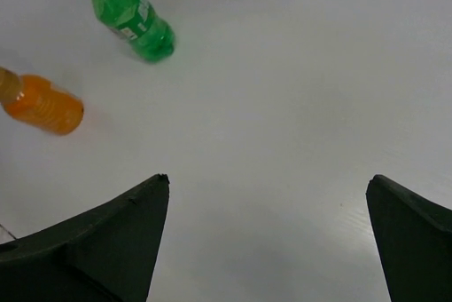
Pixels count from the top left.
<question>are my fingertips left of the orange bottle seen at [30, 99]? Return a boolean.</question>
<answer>false</answer>
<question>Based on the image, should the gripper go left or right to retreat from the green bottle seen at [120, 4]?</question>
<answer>right</answer>
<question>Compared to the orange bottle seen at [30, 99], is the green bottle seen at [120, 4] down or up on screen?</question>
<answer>up</answer>
